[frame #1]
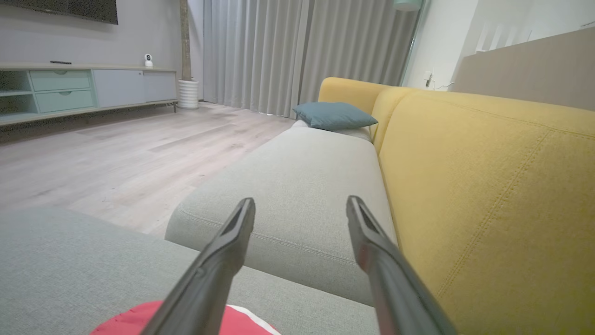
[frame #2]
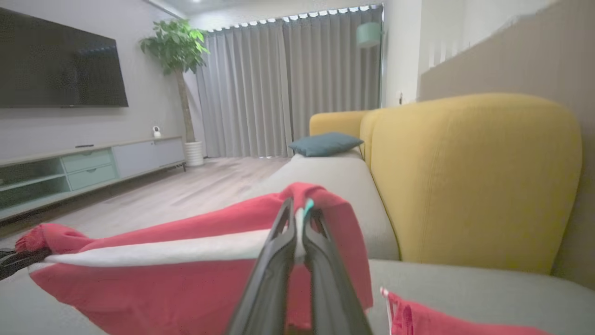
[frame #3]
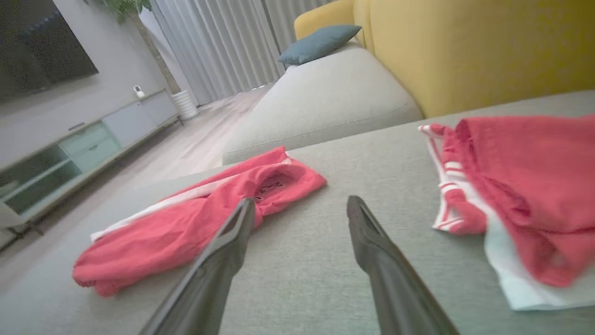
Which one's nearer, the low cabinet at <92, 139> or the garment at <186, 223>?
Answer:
The garment.
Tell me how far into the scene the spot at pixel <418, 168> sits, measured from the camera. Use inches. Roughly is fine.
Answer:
10 inches.
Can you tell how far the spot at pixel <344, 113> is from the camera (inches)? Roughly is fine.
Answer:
22 inches.
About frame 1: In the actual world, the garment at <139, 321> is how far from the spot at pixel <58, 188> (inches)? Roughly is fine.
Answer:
53 inches.
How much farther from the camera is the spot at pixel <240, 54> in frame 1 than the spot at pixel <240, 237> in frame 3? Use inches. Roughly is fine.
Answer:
132 inches.
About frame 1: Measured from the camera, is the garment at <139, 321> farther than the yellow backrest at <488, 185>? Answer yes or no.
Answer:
No.
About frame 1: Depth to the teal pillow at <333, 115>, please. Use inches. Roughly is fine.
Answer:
59 inches.
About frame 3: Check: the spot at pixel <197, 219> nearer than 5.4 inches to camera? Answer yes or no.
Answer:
No.
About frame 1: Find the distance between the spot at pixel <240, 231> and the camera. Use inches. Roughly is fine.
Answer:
3 inches.
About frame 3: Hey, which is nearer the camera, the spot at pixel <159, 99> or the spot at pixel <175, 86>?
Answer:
The spot at pixel <159, 99>.
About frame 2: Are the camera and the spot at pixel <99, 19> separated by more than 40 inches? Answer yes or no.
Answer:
Yes.
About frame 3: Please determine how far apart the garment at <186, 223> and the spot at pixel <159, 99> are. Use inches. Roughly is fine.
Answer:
121 inches.
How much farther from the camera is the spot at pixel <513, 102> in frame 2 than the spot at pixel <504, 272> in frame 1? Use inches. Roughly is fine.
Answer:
4 inches.
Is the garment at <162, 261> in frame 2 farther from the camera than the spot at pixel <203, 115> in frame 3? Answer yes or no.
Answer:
No.
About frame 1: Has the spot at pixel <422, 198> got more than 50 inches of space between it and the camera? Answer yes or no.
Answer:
No.
